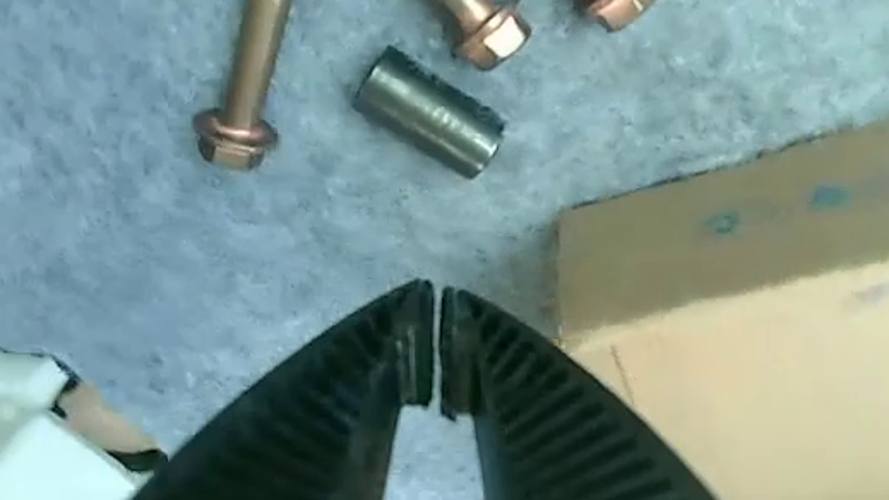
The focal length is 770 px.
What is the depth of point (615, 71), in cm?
18.3
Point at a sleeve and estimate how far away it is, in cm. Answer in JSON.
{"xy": [430, 113], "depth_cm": 17.6}
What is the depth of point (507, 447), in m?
0.094
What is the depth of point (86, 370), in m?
0.236
